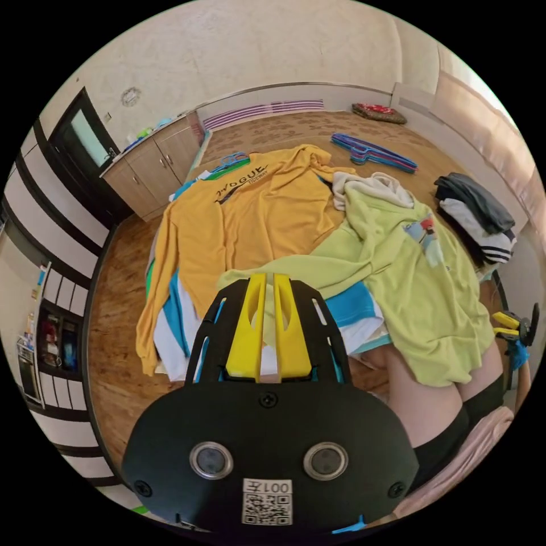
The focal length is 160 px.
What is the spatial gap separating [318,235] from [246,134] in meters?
1.334

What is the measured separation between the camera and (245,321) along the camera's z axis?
0.271 feet

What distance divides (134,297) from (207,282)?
5.192ft

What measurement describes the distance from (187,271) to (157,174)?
1754 mm

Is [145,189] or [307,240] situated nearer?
[307,240]

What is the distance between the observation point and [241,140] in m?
0.977

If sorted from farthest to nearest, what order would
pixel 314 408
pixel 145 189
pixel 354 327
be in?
1. pixel 145 189
2. pixel 354 327
3. pixel 314 408

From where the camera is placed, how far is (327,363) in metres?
0.063

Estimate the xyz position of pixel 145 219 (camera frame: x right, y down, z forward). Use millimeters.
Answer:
(-1800, -779, 1687)

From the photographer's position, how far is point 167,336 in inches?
14.13

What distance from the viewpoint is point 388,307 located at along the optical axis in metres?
0.288

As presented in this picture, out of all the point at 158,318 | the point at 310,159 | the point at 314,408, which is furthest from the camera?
the point at 310,159

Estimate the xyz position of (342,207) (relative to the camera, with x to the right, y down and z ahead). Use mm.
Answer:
(196, -200, 419)

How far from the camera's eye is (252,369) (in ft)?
0.202

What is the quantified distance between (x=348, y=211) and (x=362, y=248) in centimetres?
11.5

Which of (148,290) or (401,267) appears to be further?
(148,290)

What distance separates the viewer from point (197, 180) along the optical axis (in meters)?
0.635

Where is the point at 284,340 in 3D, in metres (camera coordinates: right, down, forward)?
(0.004, 0.032, 0.074)

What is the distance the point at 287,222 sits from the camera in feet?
1.342

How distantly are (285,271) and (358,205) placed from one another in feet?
0.916

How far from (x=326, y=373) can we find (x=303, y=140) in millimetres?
1196

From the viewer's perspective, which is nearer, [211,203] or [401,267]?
[401,267]

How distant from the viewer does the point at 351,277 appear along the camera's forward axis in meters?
0.310
